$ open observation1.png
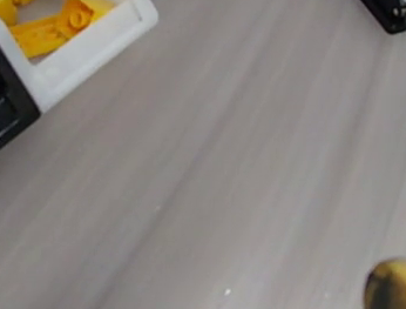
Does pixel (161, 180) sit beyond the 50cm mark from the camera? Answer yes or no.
No.
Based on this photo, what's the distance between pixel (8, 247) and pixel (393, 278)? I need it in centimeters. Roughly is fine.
They're about 26cm apart.
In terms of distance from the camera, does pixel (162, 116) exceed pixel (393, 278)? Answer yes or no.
Yes.
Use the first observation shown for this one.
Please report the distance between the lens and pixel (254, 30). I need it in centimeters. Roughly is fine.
That's 40cm.
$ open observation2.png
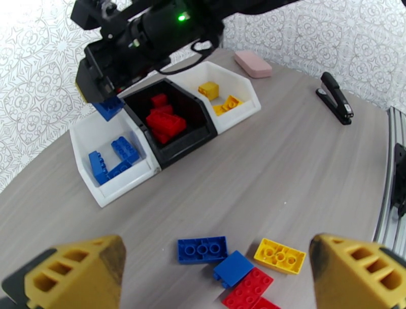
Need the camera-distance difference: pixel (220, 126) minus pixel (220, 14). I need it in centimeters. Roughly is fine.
Pixel (220, 126) is 24cm farther back.
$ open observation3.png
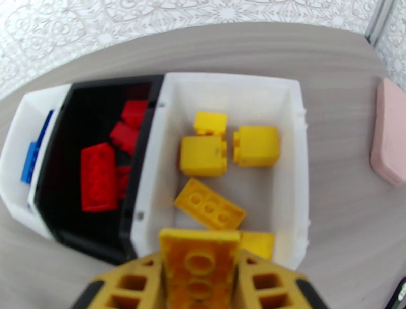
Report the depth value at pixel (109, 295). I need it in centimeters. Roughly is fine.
Approximately 5cm.
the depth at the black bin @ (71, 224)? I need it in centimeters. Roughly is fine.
20cm or so.
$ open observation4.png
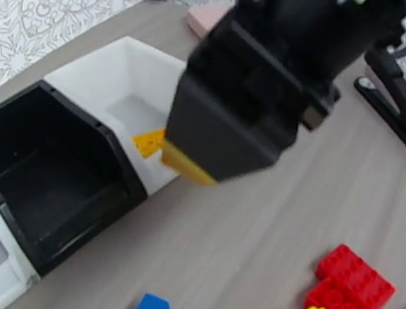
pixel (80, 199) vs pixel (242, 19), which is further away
Pixel (80, 199) is further away.
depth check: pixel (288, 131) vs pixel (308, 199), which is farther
That's pixel (308, 199).
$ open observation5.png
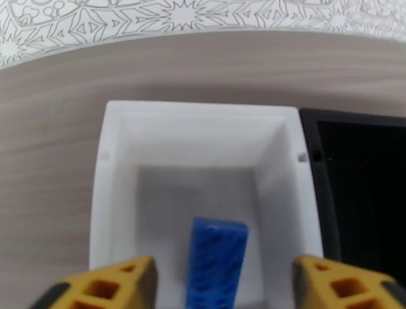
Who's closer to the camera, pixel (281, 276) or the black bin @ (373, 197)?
The nearer one is pixel (281, 276).
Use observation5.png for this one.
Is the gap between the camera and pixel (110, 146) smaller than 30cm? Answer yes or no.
Yes.
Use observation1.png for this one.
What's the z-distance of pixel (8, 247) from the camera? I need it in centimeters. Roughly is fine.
I'd estimate 29cm.
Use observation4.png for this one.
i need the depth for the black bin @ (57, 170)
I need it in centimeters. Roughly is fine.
It's roughly 42cm from the lens.
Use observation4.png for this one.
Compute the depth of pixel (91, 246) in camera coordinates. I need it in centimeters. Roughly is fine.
Maybe 35cm.
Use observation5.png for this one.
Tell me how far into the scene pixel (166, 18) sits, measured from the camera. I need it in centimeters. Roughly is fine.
Pixel (166, 18) sits about 30cm away.
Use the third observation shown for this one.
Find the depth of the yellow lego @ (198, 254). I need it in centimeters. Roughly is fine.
The depth is 7cm.
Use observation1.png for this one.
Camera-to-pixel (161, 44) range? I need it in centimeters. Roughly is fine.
The camera is 39cm from pixel (161, 44).
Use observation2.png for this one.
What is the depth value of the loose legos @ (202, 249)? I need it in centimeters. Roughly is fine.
25cm.
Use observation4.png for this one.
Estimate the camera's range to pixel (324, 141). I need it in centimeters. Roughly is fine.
I'd estimate 45cm.
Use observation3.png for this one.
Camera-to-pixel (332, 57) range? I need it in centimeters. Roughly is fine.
Pixel (332, 57) sits about 27cm away.
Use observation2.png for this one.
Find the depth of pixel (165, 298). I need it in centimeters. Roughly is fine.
Its depth is about 21cm.
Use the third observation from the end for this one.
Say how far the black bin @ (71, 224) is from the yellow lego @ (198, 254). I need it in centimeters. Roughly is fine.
Close to 21cm.
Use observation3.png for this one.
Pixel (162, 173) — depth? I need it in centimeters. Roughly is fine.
The depth is 16cm.
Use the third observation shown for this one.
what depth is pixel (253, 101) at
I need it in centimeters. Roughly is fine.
The depth is 19cm.
